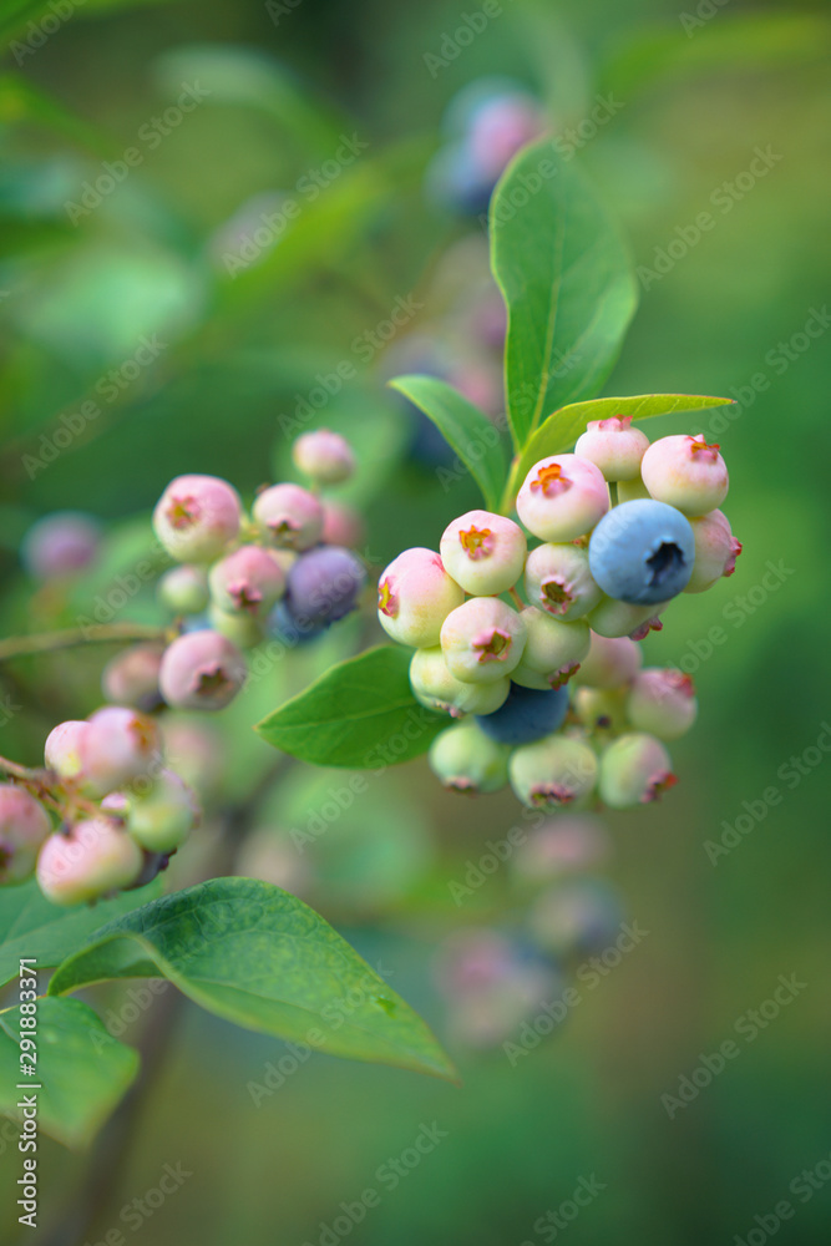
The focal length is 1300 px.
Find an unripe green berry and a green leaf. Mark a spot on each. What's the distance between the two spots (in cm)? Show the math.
Unripe green berry: at (450, 688), depth ≈ 16.7 cm
Green leaf: at (262, 972), depth ≈ 15.0 cm
Gap in the image plane ≈ 3.9 cm
Depth gap = 16.7 - 15.0 = 1.7 cm
Total distance = √(gap in the image plane² + depth gap²) = √(3.9² + 1.7²) = 4.3 cm
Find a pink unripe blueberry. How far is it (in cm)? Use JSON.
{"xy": [89, 861], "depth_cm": 16.1}
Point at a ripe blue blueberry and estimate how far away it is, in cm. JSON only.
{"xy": [642, 552], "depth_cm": 15.4}
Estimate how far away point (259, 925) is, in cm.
15.8
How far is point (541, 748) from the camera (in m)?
0.179
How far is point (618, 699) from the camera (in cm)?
19.2
